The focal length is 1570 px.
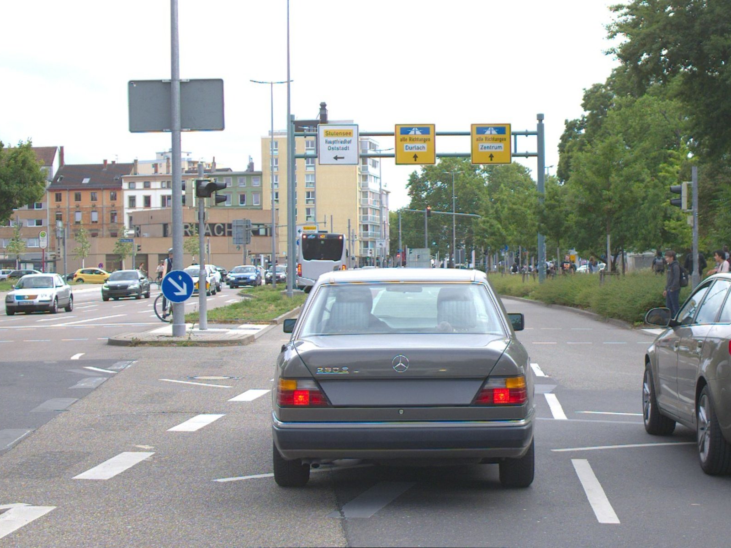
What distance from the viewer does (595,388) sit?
1863 cm

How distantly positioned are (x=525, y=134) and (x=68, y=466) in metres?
56.7

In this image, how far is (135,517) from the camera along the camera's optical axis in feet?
29.9

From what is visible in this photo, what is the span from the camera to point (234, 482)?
34.8 ft

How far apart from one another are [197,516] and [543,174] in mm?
65720

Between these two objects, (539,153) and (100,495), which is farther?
(539,153)

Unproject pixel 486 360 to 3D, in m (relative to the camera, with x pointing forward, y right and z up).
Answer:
(8.85, 0.68, -0.49)

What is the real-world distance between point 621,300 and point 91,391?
2369cm

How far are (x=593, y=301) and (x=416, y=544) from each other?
40448 millimetres

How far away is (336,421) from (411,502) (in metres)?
1.01

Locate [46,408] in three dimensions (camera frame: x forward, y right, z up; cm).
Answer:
(1539, -313, -132)

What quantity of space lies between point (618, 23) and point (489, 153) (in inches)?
462

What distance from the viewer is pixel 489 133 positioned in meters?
66.8

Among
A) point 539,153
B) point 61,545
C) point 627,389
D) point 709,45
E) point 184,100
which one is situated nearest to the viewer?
point 61,545

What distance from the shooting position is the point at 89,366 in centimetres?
2112

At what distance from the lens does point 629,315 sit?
38785mm

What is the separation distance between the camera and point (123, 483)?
413 inches

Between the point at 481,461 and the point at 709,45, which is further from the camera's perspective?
the point at 709,45

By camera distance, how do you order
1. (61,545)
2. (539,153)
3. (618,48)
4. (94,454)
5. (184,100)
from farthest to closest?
1. (539,153)
2. (618,48)
3. (184,100)
4. (94,454)
5. (61,545)

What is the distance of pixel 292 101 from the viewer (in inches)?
2612

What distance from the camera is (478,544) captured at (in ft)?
27.5

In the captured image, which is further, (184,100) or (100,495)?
(184,100)

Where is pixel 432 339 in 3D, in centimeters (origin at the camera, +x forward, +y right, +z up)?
(1076, 46, -45)
